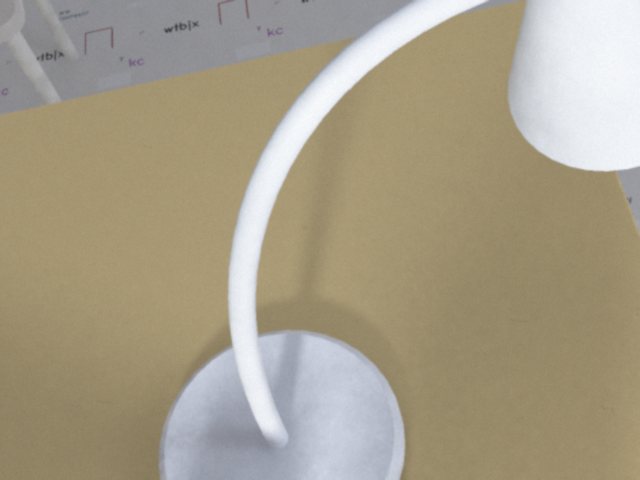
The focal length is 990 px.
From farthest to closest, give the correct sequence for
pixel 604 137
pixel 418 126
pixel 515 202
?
pixel 418 126, pixel 515 202, pixel 604 137

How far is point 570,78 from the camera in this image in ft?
1.397

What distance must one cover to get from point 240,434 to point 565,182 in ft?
0.909

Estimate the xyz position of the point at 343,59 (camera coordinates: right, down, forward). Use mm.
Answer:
(9, -68, 375)

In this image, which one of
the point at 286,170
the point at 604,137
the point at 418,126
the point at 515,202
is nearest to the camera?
the point at 286,170

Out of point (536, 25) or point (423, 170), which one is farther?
point (423, 170)

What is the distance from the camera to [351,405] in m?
0.595

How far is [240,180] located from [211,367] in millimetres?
158

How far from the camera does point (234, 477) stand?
1.915 ft

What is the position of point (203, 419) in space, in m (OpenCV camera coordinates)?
(-0.071, 0.110, 0.607)

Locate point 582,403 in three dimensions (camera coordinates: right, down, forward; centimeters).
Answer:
(15.7, 9.7, 59.0)

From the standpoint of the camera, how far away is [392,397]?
0.597m

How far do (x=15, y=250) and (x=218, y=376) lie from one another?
0.205 meters

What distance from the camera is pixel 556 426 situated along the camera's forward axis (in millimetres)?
585

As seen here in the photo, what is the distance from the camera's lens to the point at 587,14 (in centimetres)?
39.8

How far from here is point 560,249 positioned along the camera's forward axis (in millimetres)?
648

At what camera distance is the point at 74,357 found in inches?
26.27

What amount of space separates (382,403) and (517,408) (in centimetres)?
8.2

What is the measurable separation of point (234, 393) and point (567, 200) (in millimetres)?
257

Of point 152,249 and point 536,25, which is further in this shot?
point 152,249

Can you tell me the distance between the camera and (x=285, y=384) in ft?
2.001

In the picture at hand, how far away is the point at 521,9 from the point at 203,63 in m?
1.353
